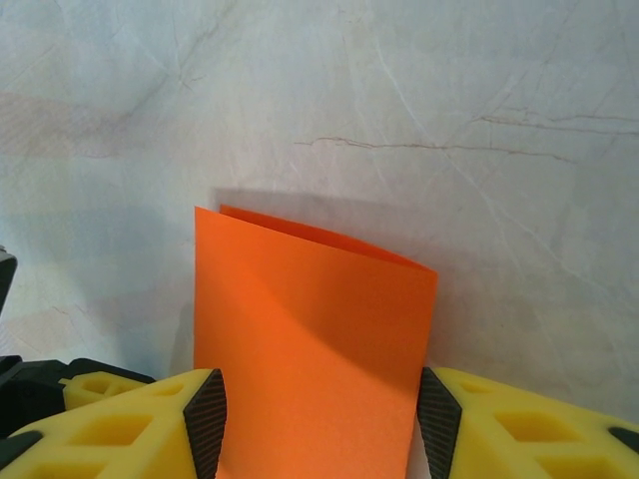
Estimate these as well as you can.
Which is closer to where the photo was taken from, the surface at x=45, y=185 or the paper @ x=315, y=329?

The paper @ x=315, y=329.

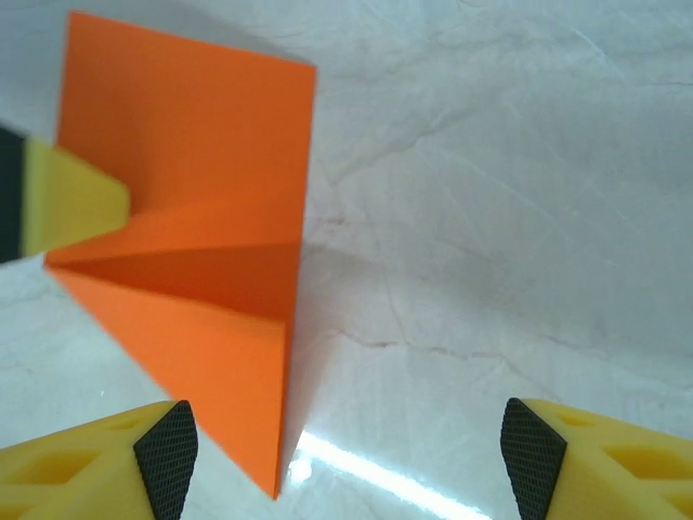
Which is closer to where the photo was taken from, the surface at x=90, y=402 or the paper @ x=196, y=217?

The paper @ x=196, y=217.

